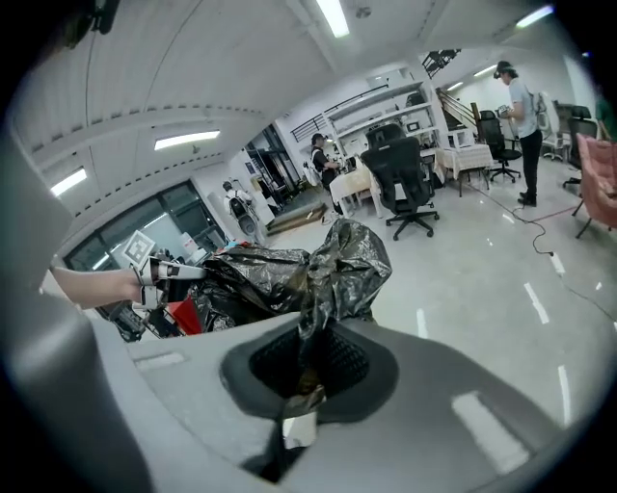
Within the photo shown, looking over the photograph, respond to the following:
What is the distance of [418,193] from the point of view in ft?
3.749

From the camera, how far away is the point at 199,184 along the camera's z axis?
3.231 meters

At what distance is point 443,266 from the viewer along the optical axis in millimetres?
967

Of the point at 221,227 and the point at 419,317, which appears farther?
the point at 221,227

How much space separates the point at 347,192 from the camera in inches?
80.73

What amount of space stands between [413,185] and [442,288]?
0.913 m

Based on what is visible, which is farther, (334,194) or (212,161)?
(212,161)

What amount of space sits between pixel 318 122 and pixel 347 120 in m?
1.547

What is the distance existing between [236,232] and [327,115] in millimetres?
3470

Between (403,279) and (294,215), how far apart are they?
3.378m

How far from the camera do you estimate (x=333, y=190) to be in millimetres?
2106

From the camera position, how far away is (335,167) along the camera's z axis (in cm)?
220.6

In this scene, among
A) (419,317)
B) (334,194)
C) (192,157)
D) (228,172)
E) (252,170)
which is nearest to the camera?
(419,317)

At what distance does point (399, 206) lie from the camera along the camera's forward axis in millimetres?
1292

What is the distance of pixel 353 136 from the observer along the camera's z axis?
8.478ft

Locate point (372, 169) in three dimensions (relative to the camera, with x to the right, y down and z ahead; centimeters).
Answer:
(57.2, -69.2, 124.0)

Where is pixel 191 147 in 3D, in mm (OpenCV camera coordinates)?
(-2756, -2177, 2406)
